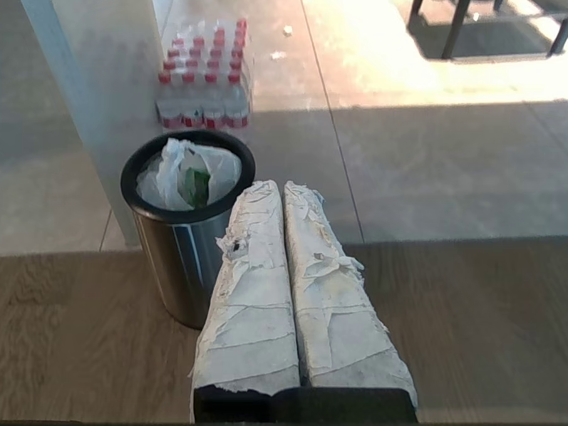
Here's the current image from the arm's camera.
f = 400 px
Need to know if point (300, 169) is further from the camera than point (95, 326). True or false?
True
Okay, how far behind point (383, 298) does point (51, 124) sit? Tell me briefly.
Seen from the camera, point (51, 124) lies further off than point (383, 298) by about 0.39 metres.
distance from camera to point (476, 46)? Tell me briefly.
Point (476, 46) sits 1.65 metres from the camera.
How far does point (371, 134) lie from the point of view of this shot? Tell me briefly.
Looking through the camera, point (371, 134) is about 1.24 metres away.
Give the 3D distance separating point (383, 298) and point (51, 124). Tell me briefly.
The segment joining point (383, 298) and point (51, 124) has a length of 1.14 metres.
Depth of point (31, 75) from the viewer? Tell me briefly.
The range from the camera to point (31, 75) is 1.46 metres.
